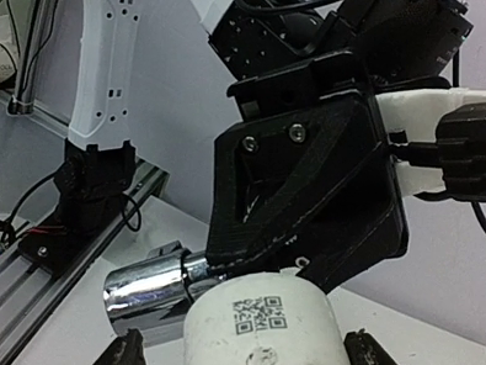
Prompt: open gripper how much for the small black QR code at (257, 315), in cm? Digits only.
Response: 1.0

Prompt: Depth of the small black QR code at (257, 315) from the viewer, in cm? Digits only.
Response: 8.2

